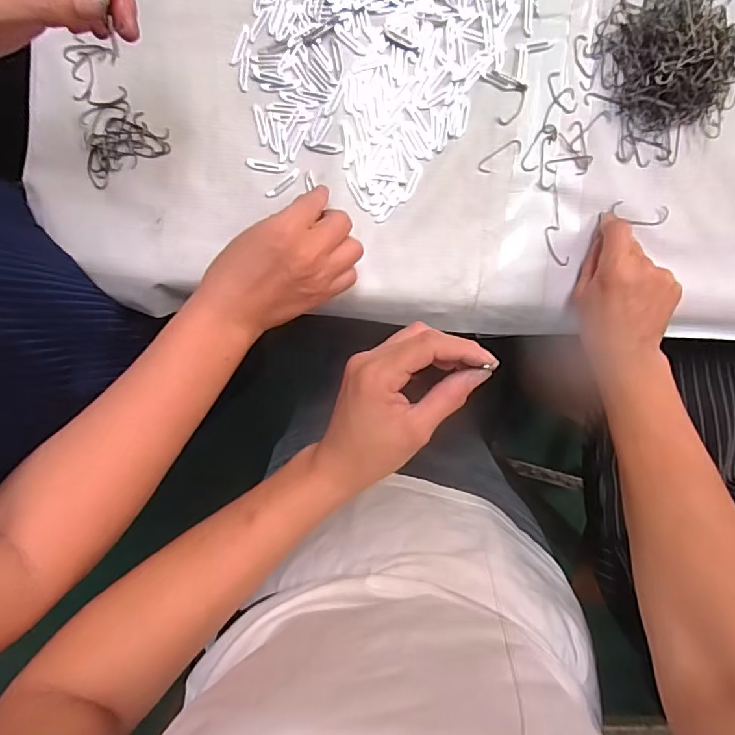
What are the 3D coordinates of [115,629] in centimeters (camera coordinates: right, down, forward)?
(-14.3, 14.8, 30.2)

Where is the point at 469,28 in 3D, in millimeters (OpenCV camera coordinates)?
(86, -285, 404)

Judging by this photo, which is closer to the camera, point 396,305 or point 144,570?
point 144,570

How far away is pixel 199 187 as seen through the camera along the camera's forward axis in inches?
16.82

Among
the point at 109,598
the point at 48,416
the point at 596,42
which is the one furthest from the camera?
the point at 596,42

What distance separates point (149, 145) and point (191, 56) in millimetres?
82

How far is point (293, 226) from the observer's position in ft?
1.126

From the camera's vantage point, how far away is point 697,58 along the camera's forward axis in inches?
14.72

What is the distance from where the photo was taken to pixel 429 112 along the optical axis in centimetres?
41.5

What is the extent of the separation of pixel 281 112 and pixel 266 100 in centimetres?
1.6

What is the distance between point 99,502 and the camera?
1.007 ft

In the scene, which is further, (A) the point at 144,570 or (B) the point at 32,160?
(B) the point at 32,160

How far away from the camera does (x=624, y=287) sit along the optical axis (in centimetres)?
36.8

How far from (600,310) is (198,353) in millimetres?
297

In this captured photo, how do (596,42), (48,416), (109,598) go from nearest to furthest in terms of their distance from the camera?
(109,598) → (48,416) → (596,42)

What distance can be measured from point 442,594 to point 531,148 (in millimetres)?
356

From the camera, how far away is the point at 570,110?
1.355 ft

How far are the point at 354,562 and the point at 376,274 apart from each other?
22.5 centimetres

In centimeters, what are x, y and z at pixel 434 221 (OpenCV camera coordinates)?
(5.8, -12.6, 42.4)

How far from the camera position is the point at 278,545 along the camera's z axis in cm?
31.6

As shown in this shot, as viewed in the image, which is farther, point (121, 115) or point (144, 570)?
point (121, 115)

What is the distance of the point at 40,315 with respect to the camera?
13.38 inches

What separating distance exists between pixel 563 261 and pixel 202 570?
1.182ft
